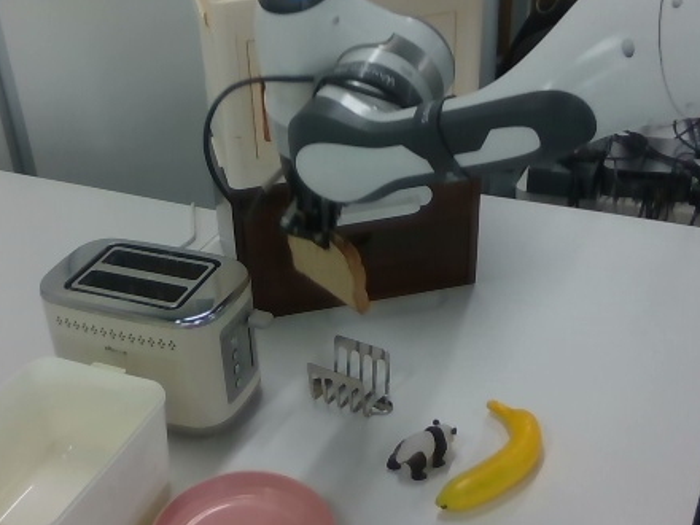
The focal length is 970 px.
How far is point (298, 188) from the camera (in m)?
1.01
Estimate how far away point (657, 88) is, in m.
0.66
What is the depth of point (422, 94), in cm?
81.7
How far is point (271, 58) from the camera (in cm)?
85.8
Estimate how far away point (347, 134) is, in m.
0.77
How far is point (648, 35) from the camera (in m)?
0.65
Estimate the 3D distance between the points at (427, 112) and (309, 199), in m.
0.30
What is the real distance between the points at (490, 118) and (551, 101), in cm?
4.5
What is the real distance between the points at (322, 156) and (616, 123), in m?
0.23
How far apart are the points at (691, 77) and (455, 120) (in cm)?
16.1
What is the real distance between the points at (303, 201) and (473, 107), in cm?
32.7
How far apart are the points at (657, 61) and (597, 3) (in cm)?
6.3
